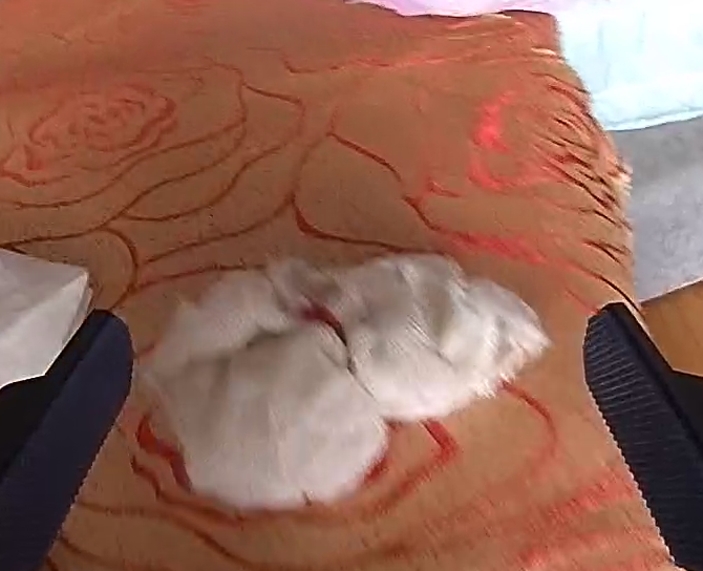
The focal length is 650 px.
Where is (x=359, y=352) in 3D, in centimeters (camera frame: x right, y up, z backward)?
(0.2, -1.4, -13.5)

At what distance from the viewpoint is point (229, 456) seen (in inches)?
5.23

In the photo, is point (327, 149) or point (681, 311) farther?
point (681, 311)

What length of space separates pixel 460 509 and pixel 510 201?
3.76 inches

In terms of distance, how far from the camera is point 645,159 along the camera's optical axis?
0.62 meters

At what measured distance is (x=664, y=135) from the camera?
624 millimetres

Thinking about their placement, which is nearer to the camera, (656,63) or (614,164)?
(614,164)

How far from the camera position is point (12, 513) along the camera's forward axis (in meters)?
0.07

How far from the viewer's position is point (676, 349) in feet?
2.50

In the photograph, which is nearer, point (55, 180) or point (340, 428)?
point (340, 428)

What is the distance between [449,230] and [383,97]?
0.216 ft

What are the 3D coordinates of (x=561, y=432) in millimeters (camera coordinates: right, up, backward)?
(51, -38, -152)

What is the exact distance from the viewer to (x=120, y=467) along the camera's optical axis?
164mm

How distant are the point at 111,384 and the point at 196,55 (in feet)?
0.67

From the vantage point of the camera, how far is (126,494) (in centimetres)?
16.0

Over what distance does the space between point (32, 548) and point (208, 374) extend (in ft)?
0.21

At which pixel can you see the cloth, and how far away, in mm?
(260, 131), 228 mm

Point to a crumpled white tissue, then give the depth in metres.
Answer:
(334, 383), 0.133 metres

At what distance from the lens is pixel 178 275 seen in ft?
0.65
